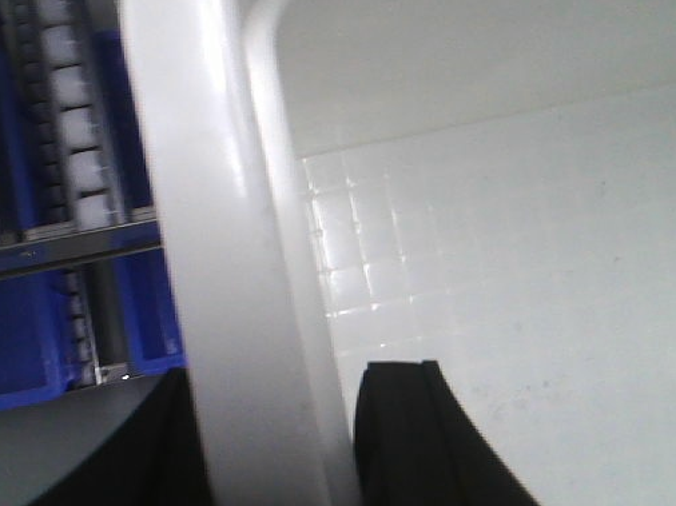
<question>How far away does the point seen at (198, 154) sit from the point where this was shot, in inches? A rough figure will do. Answer in JSON.</question>
<answer>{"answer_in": 3}</answer>
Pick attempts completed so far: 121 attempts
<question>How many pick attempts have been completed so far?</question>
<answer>121 attempts</answer>
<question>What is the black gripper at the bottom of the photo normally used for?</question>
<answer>It is normally used for grasping and holding objects.</answer>
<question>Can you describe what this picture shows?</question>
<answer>It is a blurry close-up of a long pale curved object above dark gripper fingers, with blue parts and a row of whitish pieces on the left and a pale surface with grid-like marks on the right.</answer>
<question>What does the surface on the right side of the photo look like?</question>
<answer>It is a pale, whitish surface with faint grid-like lines on part of it.</answer>
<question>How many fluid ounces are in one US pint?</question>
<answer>There are 16 US fluid ounces in one US pint.</answer>
<question>Estimate depth: the point at (215, 293). In inches, please. A rough figure will do. Answer in JSON.</question>
<answer>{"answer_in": 3}</answer>
